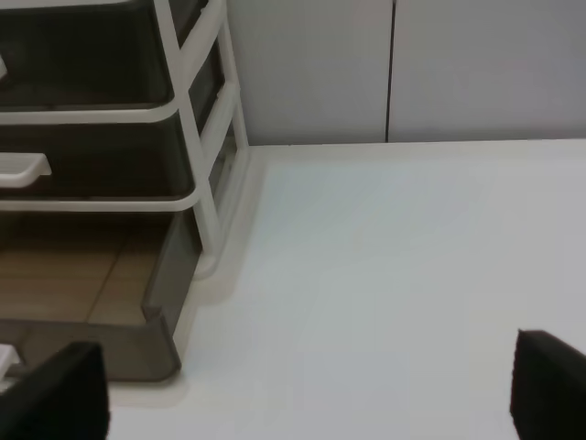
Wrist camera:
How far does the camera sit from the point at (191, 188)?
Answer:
approximately 47.2 centimetres
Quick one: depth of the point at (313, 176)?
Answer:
approximately 63.1 centimetres
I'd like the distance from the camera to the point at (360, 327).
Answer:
approximately 47.6 centimetres
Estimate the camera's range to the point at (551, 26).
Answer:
approximately 60.3 centimetres
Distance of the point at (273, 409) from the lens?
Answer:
approximately 42.5 centimetres
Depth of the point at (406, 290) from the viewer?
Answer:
approximately 50.4 centimetres
